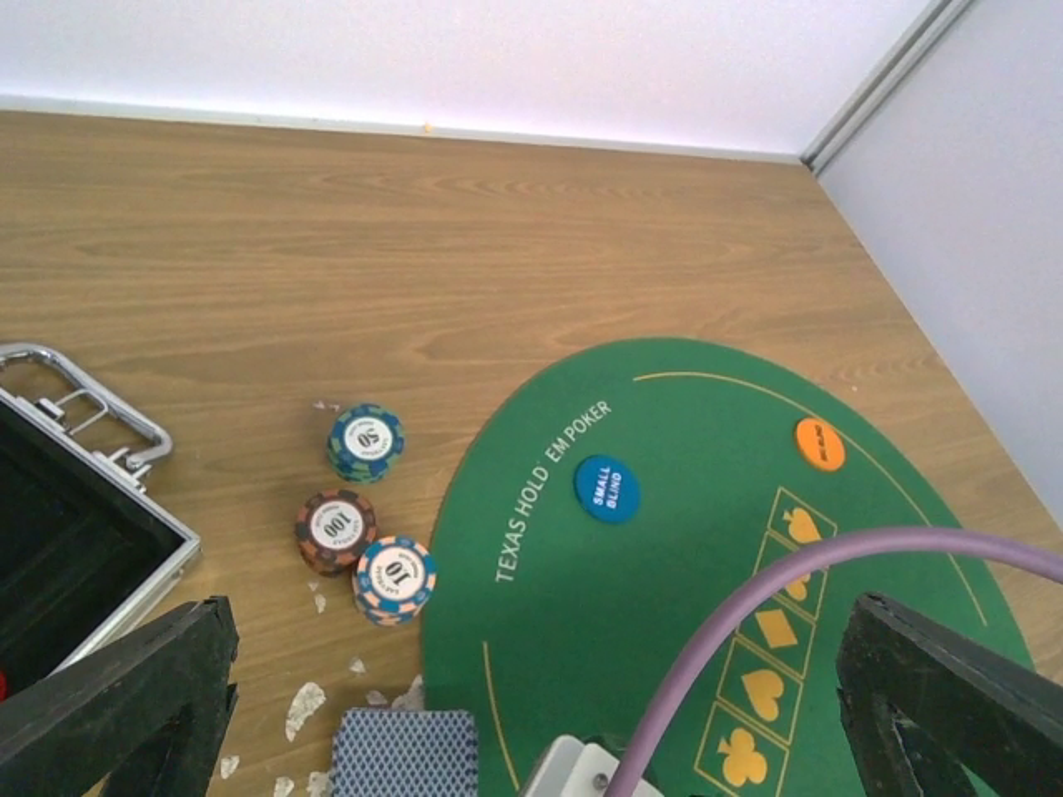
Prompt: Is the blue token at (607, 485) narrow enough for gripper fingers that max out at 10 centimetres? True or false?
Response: true

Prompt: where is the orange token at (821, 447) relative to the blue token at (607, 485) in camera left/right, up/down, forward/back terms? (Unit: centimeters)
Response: 19.3 to the right, then 2.0 up, then 10.0 forward

